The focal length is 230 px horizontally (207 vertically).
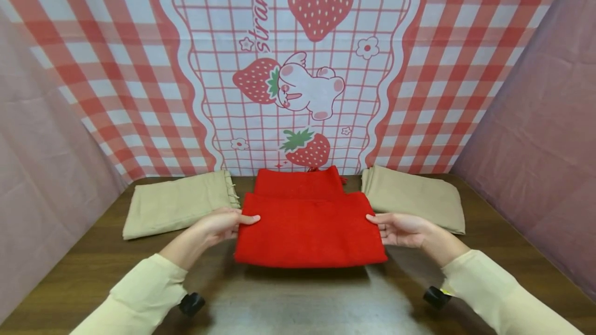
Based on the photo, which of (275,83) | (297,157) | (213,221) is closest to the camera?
(213,221)

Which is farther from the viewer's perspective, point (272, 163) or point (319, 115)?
point (272, 163)

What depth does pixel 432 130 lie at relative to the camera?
2.030ft

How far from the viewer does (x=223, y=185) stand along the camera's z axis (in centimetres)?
61.6

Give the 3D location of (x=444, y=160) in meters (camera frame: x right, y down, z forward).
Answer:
(0.461, -0.020, 0.689)

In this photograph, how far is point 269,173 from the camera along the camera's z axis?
2.178 ft

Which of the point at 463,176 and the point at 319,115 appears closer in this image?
the point at 319,115

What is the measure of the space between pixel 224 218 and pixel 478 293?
1.244 ft

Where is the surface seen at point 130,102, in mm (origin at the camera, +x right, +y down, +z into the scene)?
(-374, -165, 520)

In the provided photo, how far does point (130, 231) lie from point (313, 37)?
1.932 feet

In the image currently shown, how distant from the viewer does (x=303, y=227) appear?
0.432 m

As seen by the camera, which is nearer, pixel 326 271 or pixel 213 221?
pixel 213 221

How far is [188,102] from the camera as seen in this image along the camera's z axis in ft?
1.693

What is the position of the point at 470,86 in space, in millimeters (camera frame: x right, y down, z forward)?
(430, -214, 546)

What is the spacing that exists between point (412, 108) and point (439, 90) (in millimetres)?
71

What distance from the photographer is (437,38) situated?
470mm

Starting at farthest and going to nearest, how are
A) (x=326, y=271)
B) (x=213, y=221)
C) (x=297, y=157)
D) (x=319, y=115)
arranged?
(x=297, y=157) → (x=319, y=115) → (x=326, y=271) → (x=213, y=221)

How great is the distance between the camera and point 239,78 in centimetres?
48.5

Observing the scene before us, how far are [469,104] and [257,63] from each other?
538 mm

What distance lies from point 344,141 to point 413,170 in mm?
264

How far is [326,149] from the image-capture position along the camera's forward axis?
2.137 feet

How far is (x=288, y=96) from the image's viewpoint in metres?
0.530

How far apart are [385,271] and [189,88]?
0.587 meters
